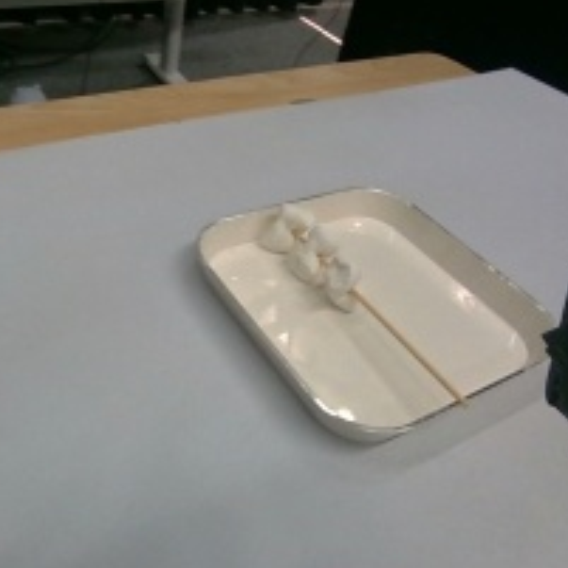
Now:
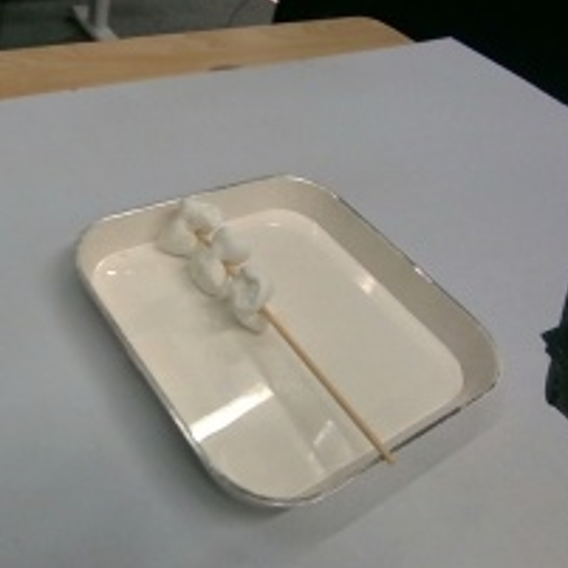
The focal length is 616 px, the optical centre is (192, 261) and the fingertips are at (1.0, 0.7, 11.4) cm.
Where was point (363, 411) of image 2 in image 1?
[443, 370]
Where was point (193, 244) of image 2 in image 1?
[290, 242]
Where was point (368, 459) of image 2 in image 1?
[448, 402]
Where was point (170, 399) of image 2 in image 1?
[284, 355]
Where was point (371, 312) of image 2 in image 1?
[446, 297]
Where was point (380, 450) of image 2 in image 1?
[456, 397]
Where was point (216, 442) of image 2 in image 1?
[320, 392]
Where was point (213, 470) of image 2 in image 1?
[320, 411]
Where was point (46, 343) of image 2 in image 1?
[177, 317]
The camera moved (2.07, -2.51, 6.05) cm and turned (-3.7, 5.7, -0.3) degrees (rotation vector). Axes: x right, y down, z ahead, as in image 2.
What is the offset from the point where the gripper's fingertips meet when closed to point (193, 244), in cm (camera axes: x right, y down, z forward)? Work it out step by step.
Match in image 1: (290, 242)
Lens distortion: small
With the camera's turn undone = (290, 242) rotated by (3.7, -5.7, 0.3) degrees = (228, 203)
Shift in y = 203 - 244 = -41 px
Pixels from centre = 203 - 261 = -58 px
Depth = (focal length × move down - pixels from centre × move ahead) / shift = (616 × (-2.51) - (-58) × 6.05) / (-41) = (-1546.16 - (-350.9)) / (-41) = -1195.26 / (-41) = 29.2 cm
Right of the camera = (x - centre x) × depth / focal length = (193 - 192) × 29.2 / 616 = 0.0 cm
Down from the camera = (y - centre y) × depth / focal length = (244 - 261) × 29.2 / 616 = -0.8 cm
From the fingertips = (right, down, depth) - fingertips = (0.0, -0.8, 29.2) - (1.0, 0.7, 11.4) = (-1.0, -1.5, 17.8) cm
Between the fingers? no
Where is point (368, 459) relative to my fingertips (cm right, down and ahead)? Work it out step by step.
Match in image 1: (448, 402)
Lens distortion: small
With the camera's turn undone = (448, 402) rotated by (3.7, -5.7, 0.3) degrees = (376, 358)
Shift in y = 358 - 459 = -101 px
Pixels from centre = 358 - 261 = 97 px
Depth = (focal length × move down - pixels from centre × move ahead) / shift = (616 × (-2.51) - 97 × 6.05) / (-101) = (-1546.16 - 586.85) / (-101) = -2133.01 / (-101) = 21.1 cm
Right of the camera = (x - centre x) × depth / focal length = (368 - 192) × 21.1 / 616 = 6.0 cm
Down from the camera = (y - centre y) × depth / focal length = (459 - 261) × 21.1 / 616 = 6.8 cm
From the fingertips = (right, down, depth) - fingertips = (6.0, 6.8, 21.1) - (1.0, 0.7, 11.4) = (5.0, 6.1, 9.7) cm
Between the fingers? no
